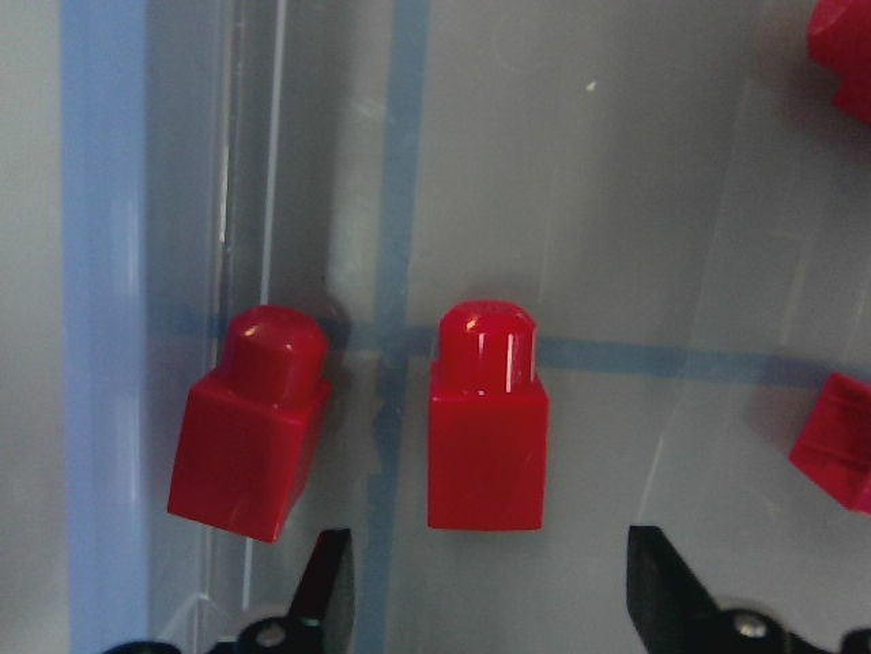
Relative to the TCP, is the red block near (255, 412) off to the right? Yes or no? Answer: no
